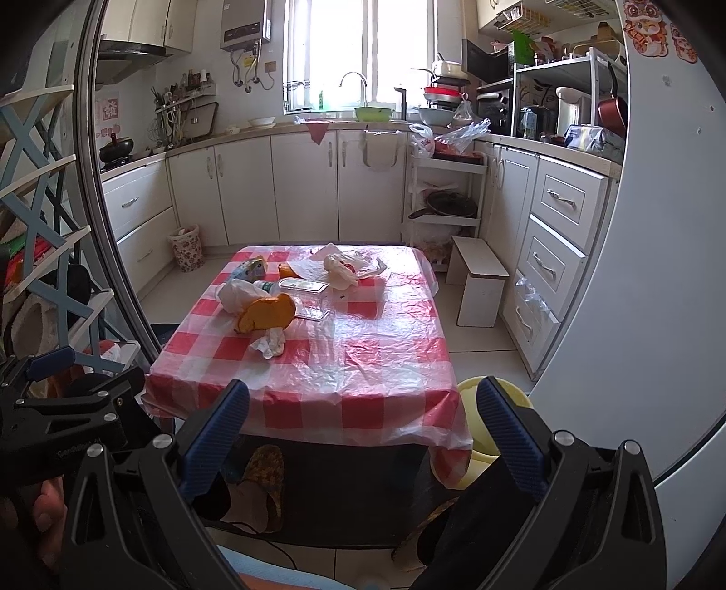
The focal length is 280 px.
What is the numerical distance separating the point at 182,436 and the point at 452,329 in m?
1.129

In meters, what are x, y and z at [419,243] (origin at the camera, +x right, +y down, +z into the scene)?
(0.284, -0.305, 1.390)

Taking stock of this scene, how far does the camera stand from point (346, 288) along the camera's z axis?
0.580 m

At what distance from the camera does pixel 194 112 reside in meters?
1.423

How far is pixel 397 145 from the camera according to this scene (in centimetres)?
119.6

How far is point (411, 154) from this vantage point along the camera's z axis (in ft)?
4.059

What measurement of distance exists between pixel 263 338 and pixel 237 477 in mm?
454

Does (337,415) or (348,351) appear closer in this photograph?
(337,415)

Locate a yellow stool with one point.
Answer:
[473,415]

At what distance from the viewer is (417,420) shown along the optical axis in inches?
13.18

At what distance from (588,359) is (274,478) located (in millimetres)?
731

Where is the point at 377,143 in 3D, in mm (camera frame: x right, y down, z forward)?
(67, -759, 1173)

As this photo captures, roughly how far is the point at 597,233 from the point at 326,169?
1296 mm

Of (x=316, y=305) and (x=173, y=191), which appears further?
(x=173, y=191)

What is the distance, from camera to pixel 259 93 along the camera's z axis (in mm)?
1486

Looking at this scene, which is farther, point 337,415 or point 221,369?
point 221,369

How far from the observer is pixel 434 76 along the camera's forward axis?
1304mm

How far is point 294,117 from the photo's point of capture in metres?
1.625
